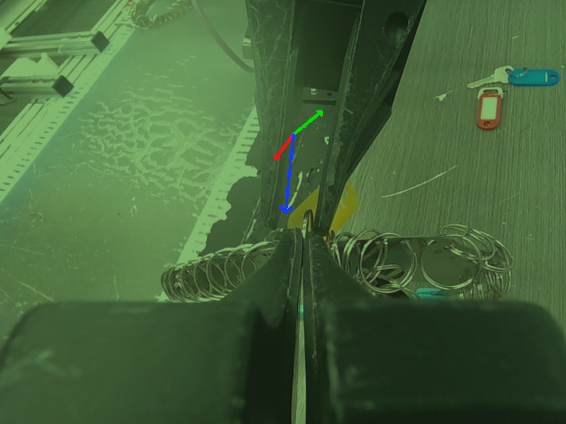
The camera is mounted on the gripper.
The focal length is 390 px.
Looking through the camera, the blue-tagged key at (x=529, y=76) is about 41.1 cm away.
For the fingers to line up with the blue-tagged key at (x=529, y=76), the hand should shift 23.9 cm right.
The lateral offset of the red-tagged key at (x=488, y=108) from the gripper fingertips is 19.0 cm right.
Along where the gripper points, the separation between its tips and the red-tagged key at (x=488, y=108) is 24.4 cm.
